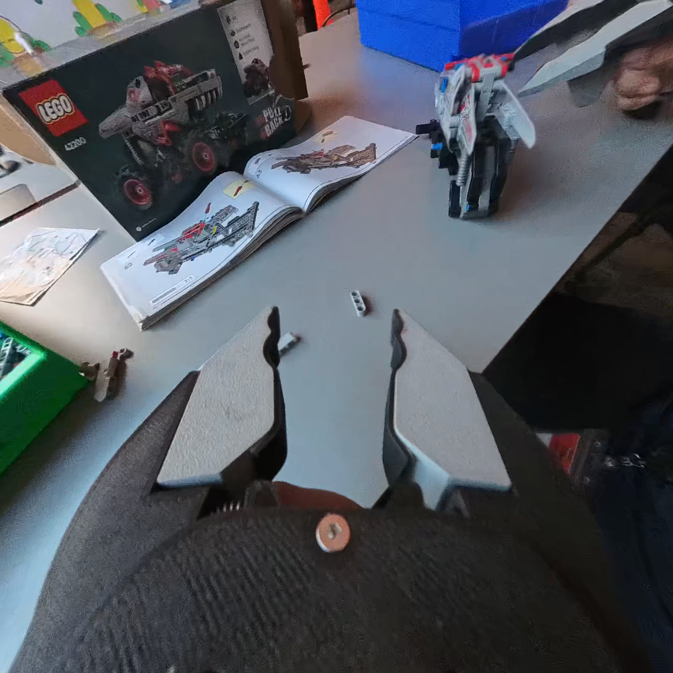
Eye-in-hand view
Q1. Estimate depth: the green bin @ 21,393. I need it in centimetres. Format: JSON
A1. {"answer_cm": 18.5}

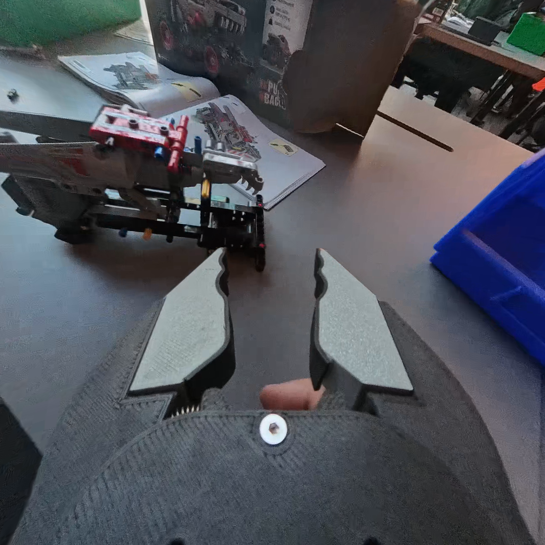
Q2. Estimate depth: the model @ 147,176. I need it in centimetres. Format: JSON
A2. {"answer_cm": 15.5}

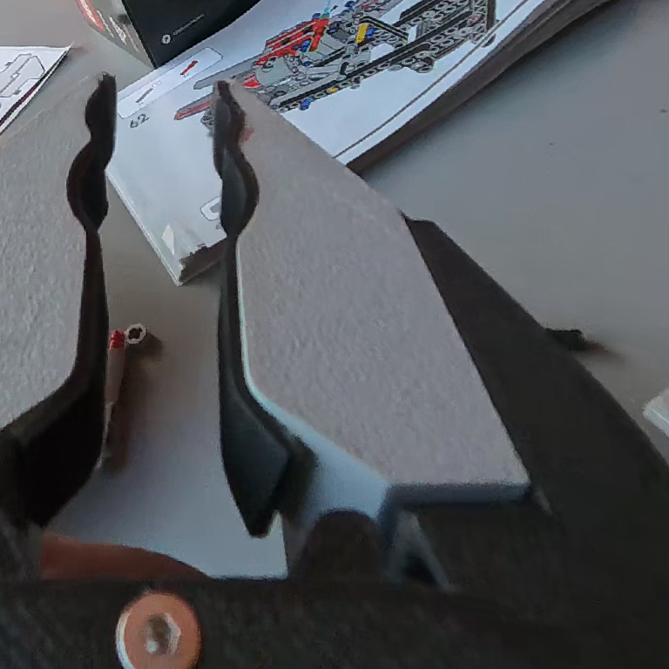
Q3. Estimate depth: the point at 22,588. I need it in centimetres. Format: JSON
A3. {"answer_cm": 5.6}

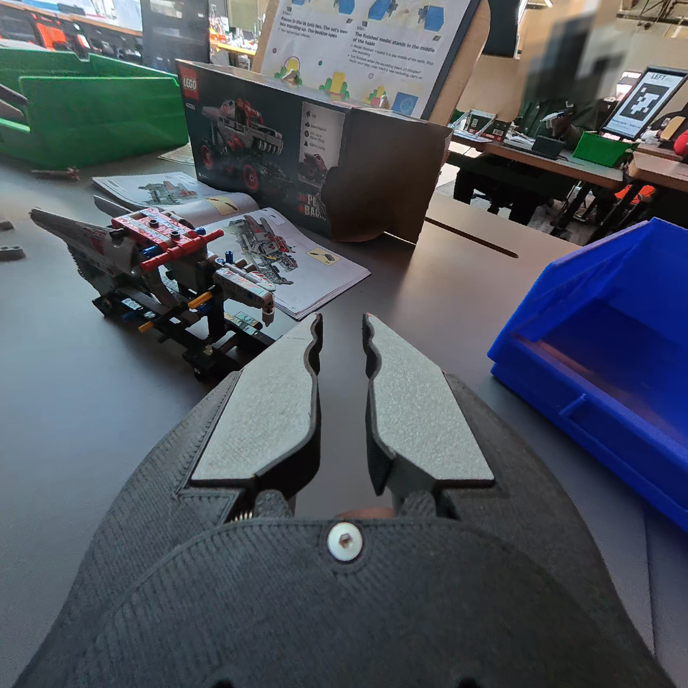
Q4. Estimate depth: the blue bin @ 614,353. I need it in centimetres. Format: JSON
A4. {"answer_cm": 30.4}

